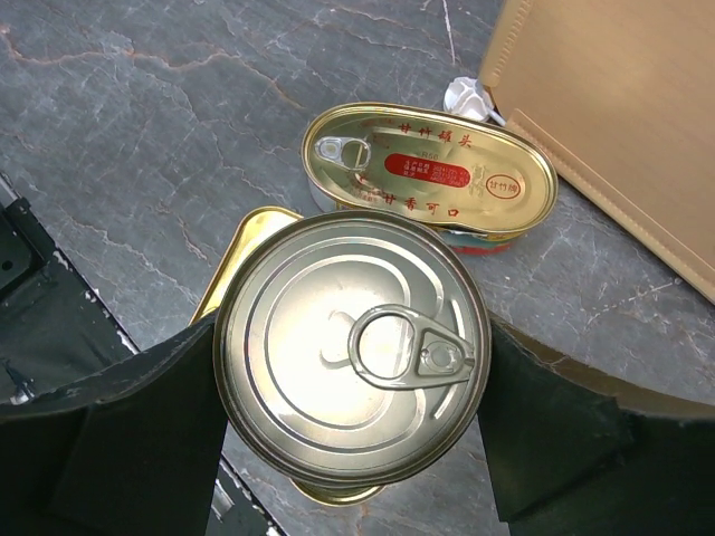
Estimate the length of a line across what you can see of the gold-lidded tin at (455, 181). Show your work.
Physical span ~ 14.5 cm
Edges: (304, 136), (550, 210)
Span in the image = sqrt((550 - 304)**2 + (210 - 136)**2) = 257 px
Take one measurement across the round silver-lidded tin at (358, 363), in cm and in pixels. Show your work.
Physical span ~ 6.5 cm
Edges: (289, 225), (414, 474)
Span in the image = sqrt((414 - 289)**2 + (474 - 225)**2) = 279 px
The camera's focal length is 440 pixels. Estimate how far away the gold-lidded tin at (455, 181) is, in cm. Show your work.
Distance from the camera = focal length * physical span / span in the image = 440 * 14.5 / 257 = 24.8 cm
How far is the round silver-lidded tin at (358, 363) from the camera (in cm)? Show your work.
Distance from the camera = focal length * physical span / span in the image = 440 * 6.5 / 279 = 10.3 cm
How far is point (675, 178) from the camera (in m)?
0.224
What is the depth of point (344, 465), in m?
0.096
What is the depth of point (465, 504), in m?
0.105
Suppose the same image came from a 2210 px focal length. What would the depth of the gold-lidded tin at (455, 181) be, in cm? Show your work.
Distance from the camera = focal length * physical span / span in the image = 2210 * 14.5 / 257 = 124.7 cm
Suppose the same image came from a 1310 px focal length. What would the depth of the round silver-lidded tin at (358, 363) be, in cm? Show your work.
Distance from the camera = focal length * physical span / span in the image = 1310 * 6.5 / 279 = 30.5 cm
